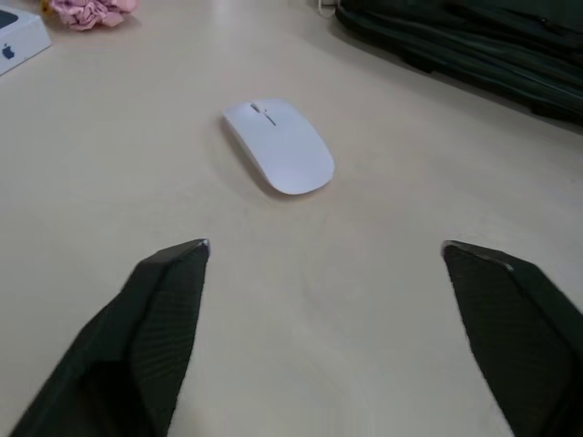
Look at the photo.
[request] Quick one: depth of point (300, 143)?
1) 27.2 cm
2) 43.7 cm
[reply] 1
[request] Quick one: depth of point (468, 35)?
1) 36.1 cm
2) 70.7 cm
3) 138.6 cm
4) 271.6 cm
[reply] 1
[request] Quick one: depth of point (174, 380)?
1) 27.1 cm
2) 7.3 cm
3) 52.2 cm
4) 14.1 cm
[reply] 2
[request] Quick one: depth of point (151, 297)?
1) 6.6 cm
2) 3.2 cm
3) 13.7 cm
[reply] 1
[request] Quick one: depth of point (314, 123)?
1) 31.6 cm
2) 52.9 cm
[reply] 1
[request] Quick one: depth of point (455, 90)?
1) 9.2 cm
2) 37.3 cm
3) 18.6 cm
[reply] 2
